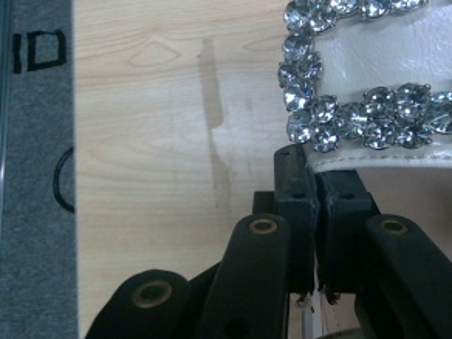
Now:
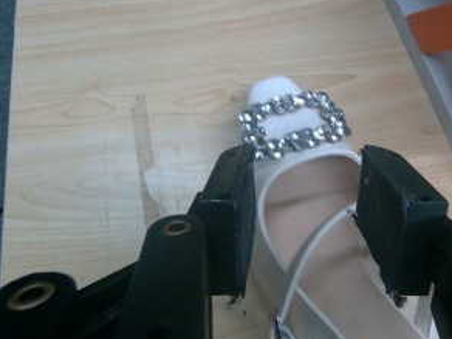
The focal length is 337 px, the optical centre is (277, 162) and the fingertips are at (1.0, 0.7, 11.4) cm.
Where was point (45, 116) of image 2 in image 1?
[109, 64]
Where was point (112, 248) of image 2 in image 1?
[181, 213]
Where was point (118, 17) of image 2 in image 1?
out of view
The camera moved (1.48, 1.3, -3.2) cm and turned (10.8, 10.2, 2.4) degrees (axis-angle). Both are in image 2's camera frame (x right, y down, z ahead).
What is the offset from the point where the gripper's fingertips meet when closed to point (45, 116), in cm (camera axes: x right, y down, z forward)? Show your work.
Same point in image 1: (109, 64)
Lens distortion: small
Without the rotation = (109, 64) rotated by (-10.8, -10.2, -2.4) degrees = (31, 132)
Disparity in y = 132 - 116 = 16 px
Pixels from centre = 132 - 162 = -30 px
Depth = (focal length * move down - pixels from centre * move ahead) / disparity = (337 * 1.3 - (-30) * (-3.2)) / 16 = (438.1 - 96) / 16 = 342.1 / 16 = 21.4 cm
Right of the camera ~ -14.9 cm
Down from the camera ~ -3.0 cm
From the fingertips = (right, down, depth) - fingertips = (-14.9, -3.0, 21.4) - (1.0, 0.7, 11.4) = (-15.9, -3.7, 10.0) cm
Between the fingers? no
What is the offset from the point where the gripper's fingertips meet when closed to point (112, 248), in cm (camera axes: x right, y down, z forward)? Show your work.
Same point in image 1: (181, 213)
Lens distortion: small
Without the rotation = (181, 213) rotated by (-10.8, -10.2, -2.4) degrees = (109, 293)
Disparity in y = 293 - 248 = 45 px
Pixels from centre = 293 - 162 = 131 px
Depth = (focal length * move down - pixels from centre * move ahead) / disparity = (337 * 1.3 - 131 * (-3.2)) / 45 = (438.1 - (-419.2)) / 45 = 857.3 / 45 = 19.1 cm
Right of the camera = (x - centre x) * depth / focal length = (112 - 277) * 19.1 / 337 = -9.4 cm
Down from the camera = (y - centre y) * depth / focal length = (248 - 162) * 19.1 / 337 = 4.9 cm
From the fingertips = (right, down, depth) - fingertips = (-9.4, 4.9, 19.1) - (1.0, 0.7, 11.4) = (-10.4, 4.2, 7.7) cm
Between the fingers? no
